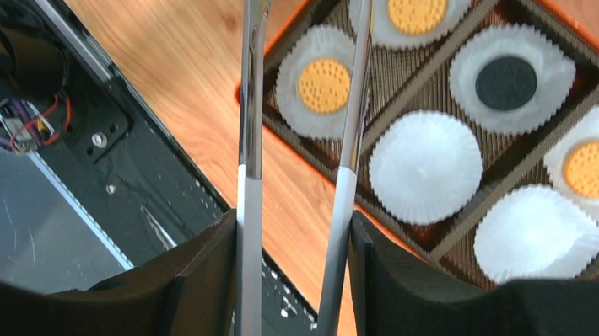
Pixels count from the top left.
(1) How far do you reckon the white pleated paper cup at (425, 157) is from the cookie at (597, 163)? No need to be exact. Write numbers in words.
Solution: one hundred forty millimetres
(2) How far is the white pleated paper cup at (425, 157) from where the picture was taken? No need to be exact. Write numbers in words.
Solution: three hundred eleven millimetres
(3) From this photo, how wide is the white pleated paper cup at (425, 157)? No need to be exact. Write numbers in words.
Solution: ninety-seven millimetres
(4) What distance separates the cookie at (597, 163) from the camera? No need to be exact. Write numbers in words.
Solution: two hundred ninety-seven millimetres
